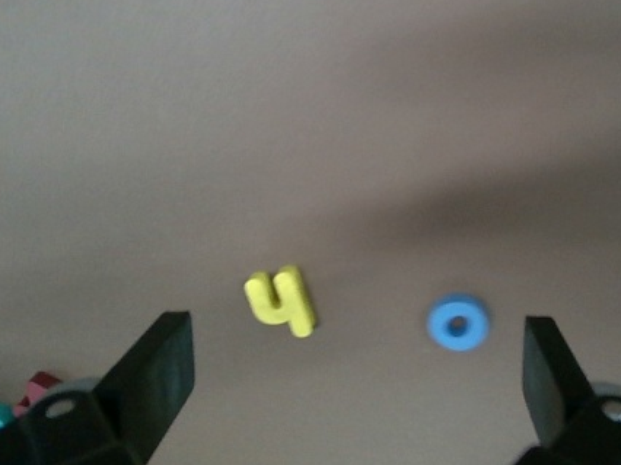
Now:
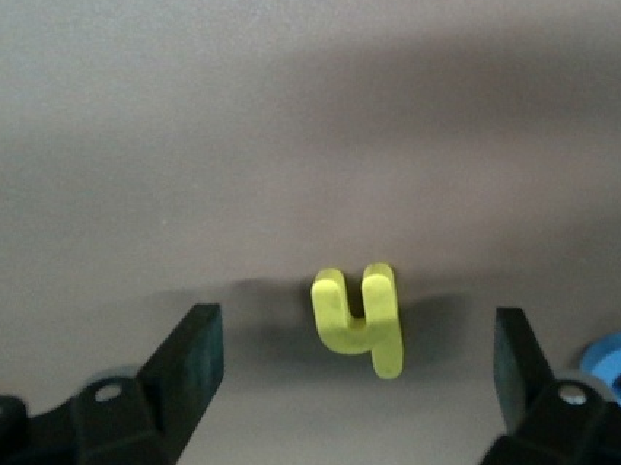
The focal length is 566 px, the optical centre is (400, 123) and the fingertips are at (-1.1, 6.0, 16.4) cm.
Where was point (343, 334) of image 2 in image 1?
[269, 312]
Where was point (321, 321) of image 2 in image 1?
[254, 305]
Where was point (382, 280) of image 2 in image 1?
[288, 276]
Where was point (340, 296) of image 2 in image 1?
[264, 288]
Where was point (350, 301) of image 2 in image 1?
[272, 290]
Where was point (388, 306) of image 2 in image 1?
[295, 292]
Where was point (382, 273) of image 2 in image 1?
[288, 271]
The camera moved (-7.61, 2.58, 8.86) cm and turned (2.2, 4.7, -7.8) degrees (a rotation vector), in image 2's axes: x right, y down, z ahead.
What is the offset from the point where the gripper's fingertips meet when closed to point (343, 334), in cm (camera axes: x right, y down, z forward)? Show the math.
Same point in image 1: (269, 312)
Lens distortion: small
With the camera's turn undone = (269, 312) rotated by (-2.2, -4.7, 7.8) degrees = (190, 318)
Shift in x = 190 - 343 = -153 px
Pixels from centre = 190 - 400 = -210 px
Depth = (focal length * move right - pixels from centre * move ahead) / shift = (566 * (-7.61) - (-210) * 8.86) / (-153) = (-4307.26 - (-1860.6)) / (-153) = -2446.66 / (-153) = 16.0 cm
Right of the camera = (x - centre x) * depth / focal length = (343 - 400) * 16.0 / 566 = -1.6 cm
Down from the camera = (y - centre y) * depth / focal length = (334 - 123) * 16.0 / 566 = 6.0 cm
From the fingertips = (right, down, depth) - fingertips = (-1.6, 6.0, 16.0) - (-1.1, 6.0, 16.4) = (-0.5, 0.0, -0.4) cm
Between the fingers? yes
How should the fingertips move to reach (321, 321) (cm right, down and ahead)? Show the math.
Same point in image 1: (254, 305)
Lens distortion: small
With the camera's turn undone = (254, 305) rotated by (-2.2, -4.7, 7.8) degrees = (175, 309)
Shift in x = 175 - 321 = -146 px
Pixels from centre = 175 - 400 = -225 px
Depth = (focal length * move right - pixels from centre * move ahead) / shift = (566 * (-7.61) - (-225) * 8.86) / (-146) = (-4307.26 - (-1993.5)) / (-146) = -2313.76 / (-146) = 15.8 cm
Right of the camera = (x - centre x) * depth / focal length = (321 - 400) * 15.8 / 566 = -2.2 cm
Down from the camera = (y - centre y) * depth / focal length = (321 - 123) * 15.8 / 566 = 5.5 cm
From the fingertips = (right, down, depth) - fingertips = (-2.2, 5.5, 15.8) - (-1.1, 6.0, 16.4) = (-1.1, -0.5, -0.6) cm
Between the fingers? yes
